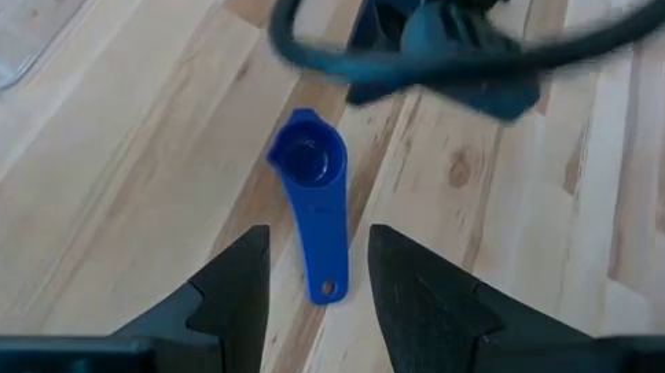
How far ahead of your fingertips is the blue measuring spoon, counting only the way the gripper faces? 18.8cm
